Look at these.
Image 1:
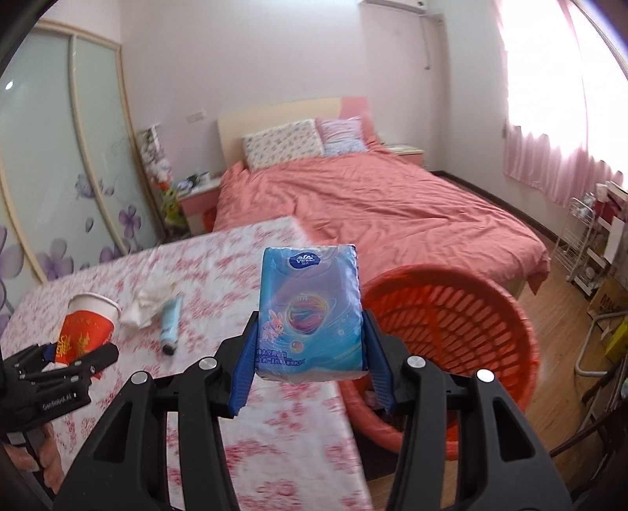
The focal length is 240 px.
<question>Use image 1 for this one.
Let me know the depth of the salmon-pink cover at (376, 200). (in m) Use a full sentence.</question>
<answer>From the lens, the salmon-pink cover at (376, 200) is about 1.18 metres away.</answer>
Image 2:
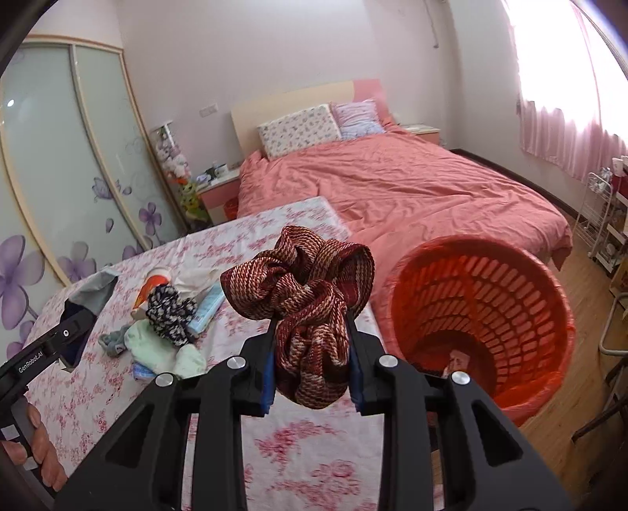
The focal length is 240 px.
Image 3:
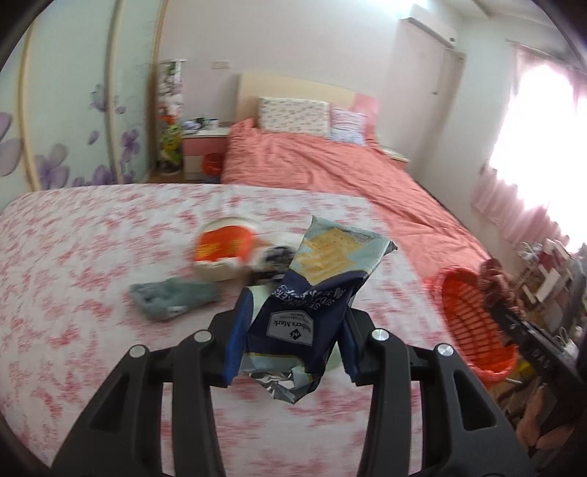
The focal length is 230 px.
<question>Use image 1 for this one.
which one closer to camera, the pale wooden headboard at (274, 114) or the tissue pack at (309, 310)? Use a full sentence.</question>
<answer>In the depth comparison of the pale wooden headboard at (274, 114) and the tissue pack at (309, 310), the closer one is the tissue pack.</answer>
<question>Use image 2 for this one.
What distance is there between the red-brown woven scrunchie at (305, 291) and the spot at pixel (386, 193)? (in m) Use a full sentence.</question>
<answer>The straight-line distance between the red-brown woven scrunchie at (305, 291) and the spot at pixel (386, 193) is 1.04 metres.</answer>
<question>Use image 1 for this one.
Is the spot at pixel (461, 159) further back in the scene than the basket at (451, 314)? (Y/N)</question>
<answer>Y</answer>
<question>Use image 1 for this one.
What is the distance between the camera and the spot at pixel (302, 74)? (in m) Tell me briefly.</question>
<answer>The depth of the spot at pixel (302, 74) is 1.81 metres.</answer>
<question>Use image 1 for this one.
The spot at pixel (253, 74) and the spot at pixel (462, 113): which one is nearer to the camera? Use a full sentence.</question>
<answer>When the spot at pixel (253, 74) and the spot at pixel (462, 113) are compared by distance to the camera, the closer is the spot at pixel (253, 74).</answer>
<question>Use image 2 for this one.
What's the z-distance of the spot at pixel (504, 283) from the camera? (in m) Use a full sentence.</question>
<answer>The spot at pixel (504, 283) lies at roughly 0.30 metres from the camera.</answer>
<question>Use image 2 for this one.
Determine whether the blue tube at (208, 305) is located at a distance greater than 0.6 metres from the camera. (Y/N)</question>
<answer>N</answer>
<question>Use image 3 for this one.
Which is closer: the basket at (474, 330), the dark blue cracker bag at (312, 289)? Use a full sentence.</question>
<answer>Of the basket at (474, 330) and the dark blue cracker bag at (312, 289), the one in front from the camera's view is the dark blue cracker bag.</answer>
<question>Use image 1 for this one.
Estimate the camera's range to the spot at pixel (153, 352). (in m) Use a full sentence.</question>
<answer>From where the picture was taken, the spot at pixel (153, 352) is about 0.26 metres away.</answer>
